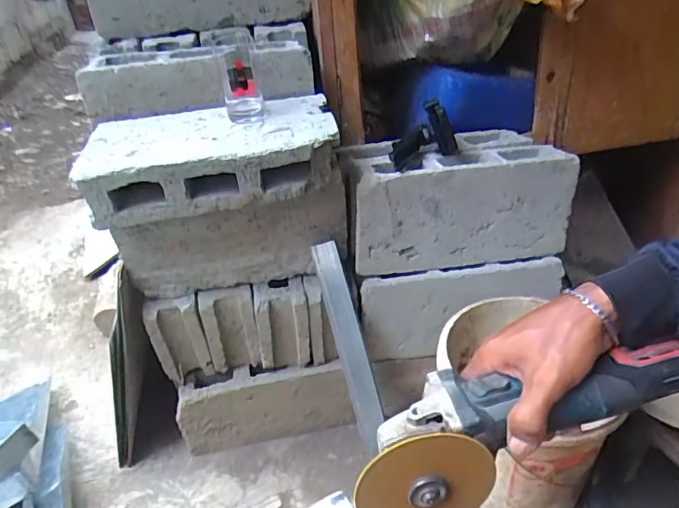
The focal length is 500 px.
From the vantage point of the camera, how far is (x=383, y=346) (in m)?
0.985

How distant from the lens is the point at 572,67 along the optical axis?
3.464ft

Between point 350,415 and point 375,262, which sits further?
point 350,415

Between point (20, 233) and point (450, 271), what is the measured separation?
1.726 metres

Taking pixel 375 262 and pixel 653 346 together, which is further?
pixel 375 262

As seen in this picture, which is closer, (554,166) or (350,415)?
(554,166)

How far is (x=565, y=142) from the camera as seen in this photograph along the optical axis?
111.8 centimetres

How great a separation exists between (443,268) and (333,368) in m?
0.308

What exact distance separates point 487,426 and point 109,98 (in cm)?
76.9

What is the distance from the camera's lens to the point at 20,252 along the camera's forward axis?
1794 millimetres

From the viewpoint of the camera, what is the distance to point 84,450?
112.5cm

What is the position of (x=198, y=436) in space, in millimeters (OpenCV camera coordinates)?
(-295, 383, 1039)

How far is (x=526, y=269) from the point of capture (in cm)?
94.3

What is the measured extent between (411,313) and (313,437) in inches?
14.97

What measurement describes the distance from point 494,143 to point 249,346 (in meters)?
0.631

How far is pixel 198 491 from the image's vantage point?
101.3 centimetres

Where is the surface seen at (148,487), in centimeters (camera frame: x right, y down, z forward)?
(-39.8, 48.5, 103.1)

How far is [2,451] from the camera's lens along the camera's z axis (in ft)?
2.782

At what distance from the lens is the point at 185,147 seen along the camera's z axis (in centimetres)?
74.0

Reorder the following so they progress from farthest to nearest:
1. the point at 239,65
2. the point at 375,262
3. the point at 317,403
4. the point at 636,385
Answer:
the point at 317,403, the point at 375,262, the point at 239,65, the point at 636,385

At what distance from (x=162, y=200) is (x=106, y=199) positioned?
7.7 cm

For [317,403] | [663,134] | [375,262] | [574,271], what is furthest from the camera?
[574,271]

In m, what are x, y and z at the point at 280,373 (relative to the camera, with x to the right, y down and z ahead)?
(-0.120, 0.242, 1.007)
